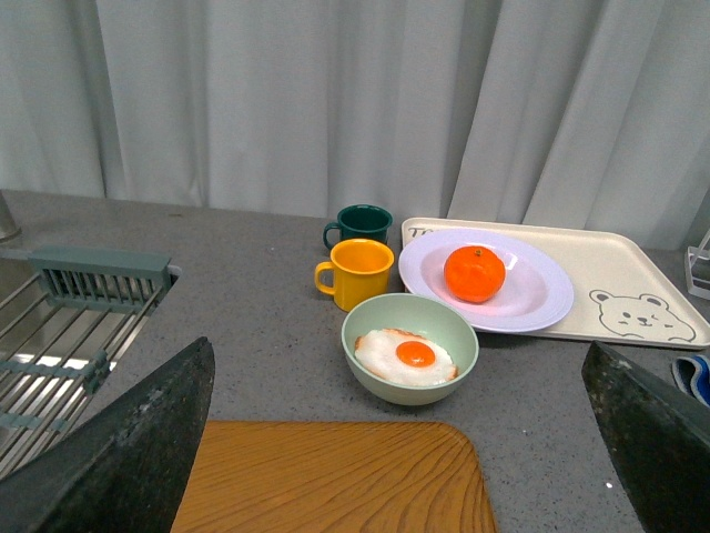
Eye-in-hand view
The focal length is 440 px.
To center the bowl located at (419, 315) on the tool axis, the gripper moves 2.5 in right and 8.7 in down.
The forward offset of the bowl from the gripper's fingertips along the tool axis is 12.8 in.
